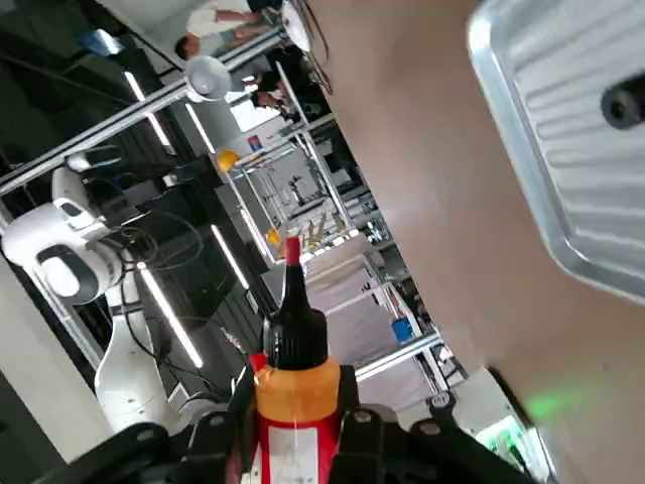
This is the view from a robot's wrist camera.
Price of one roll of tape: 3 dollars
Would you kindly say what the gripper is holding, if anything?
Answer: A bottle with a black nozzle
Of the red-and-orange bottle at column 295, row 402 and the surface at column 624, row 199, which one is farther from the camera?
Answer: The surface at column 624, row 199 is farther.
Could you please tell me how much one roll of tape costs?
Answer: 3 dollars
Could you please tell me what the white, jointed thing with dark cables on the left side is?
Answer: A robot arm
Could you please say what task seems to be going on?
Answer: A robot picking up or moving a bottle
